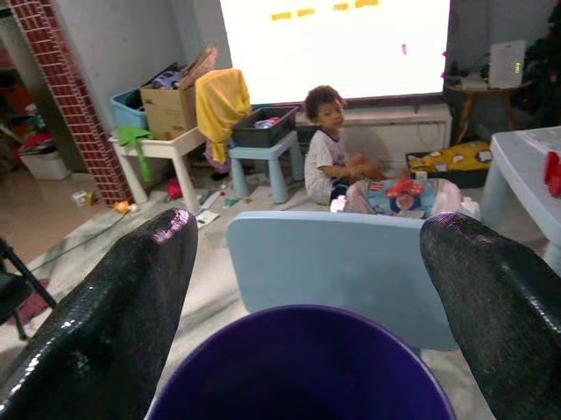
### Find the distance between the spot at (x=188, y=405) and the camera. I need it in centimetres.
36.2cm

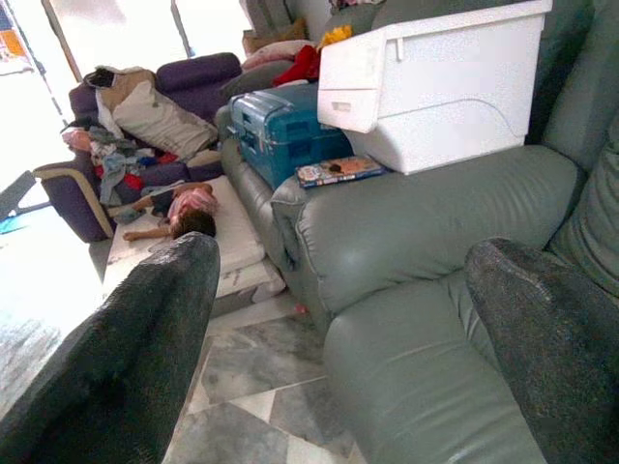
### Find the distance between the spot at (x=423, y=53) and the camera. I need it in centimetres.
72.8cm

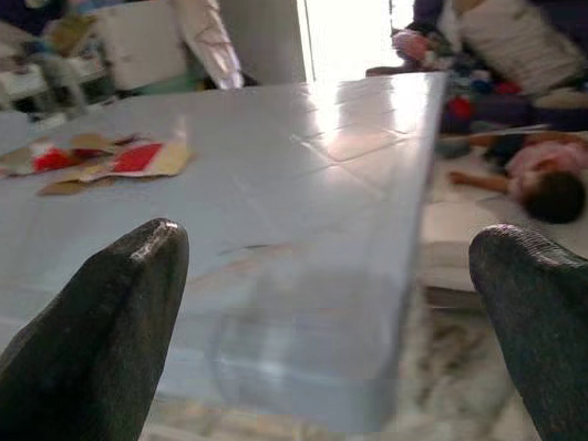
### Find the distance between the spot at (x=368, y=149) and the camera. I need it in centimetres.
49.2cm

